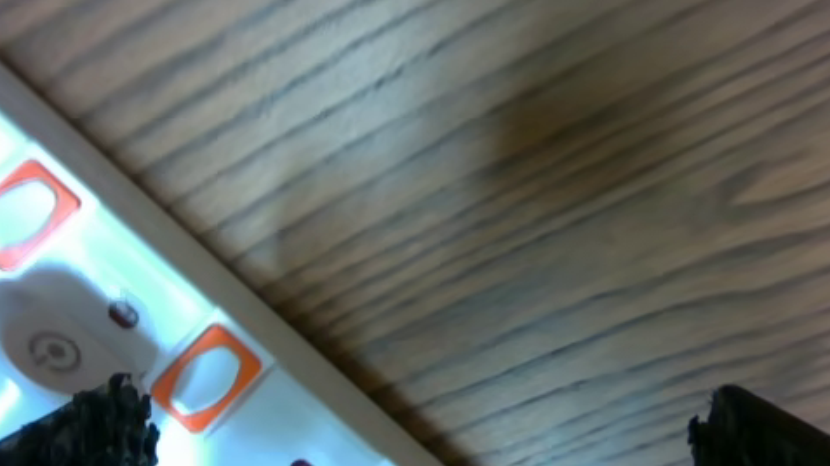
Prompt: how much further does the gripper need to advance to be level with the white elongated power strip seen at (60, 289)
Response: Around 0.030 metres forward.

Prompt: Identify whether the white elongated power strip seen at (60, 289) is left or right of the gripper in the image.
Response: Left, no doubt.

